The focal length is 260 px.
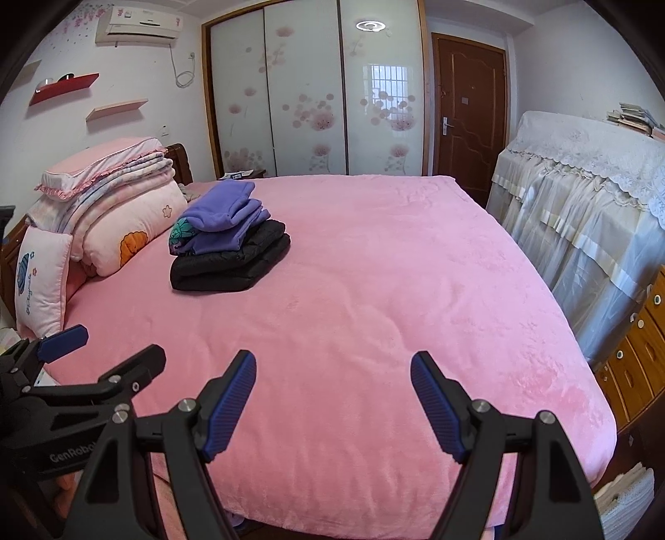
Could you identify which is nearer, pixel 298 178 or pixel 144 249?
pixel 144 249

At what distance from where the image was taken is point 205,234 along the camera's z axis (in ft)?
1.761

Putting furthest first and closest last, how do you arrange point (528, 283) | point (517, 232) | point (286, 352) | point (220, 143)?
point (220, 143)
point (517, 232)
point (528, 283)
point (286, 352)

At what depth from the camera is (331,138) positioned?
2.007 metres

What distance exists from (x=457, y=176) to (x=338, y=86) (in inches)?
64.53

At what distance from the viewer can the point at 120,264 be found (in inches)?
29.50

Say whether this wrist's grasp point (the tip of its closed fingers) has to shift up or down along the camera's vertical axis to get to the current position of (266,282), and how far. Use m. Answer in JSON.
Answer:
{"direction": "up", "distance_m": 0.046}

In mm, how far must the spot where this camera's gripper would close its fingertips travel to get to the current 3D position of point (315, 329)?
352

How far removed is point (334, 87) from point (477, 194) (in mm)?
1967

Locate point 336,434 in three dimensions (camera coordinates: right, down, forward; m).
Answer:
(0.002, 0.201, 0.306)

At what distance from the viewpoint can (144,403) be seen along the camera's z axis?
0.335 m

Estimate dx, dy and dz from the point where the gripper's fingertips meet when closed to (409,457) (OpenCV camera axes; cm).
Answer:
(9.6, 18.6, 14.0)

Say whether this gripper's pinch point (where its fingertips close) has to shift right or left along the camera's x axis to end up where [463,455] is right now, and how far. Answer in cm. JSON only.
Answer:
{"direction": "right", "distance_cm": 4.2}

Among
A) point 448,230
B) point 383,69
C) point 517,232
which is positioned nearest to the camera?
point 448,230

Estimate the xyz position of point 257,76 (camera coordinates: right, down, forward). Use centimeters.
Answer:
(-72.0, -193.6, 169.4)

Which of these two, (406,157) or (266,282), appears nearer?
(266,282)

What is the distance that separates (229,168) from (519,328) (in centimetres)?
276.5

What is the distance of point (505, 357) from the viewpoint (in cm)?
38.4

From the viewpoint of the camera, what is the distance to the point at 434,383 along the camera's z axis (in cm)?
9.4

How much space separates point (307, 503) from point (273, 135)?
2545 millimetres

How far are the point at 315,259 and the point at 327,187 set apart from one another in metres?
0.789

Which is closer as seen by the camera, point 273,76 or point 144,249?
point 144,249

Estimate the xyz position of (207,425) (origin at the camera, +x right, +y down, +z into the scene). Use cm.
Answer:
(-4.3, 4.7, 7.0)

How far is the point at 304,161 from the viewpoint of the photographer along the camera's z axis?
2.184 metres

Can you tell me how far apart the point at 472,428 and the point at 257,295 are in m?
0.549

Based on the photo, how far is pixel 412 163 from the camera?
79.30 inches

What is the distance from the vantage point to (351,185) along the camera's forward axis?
4.382 feet
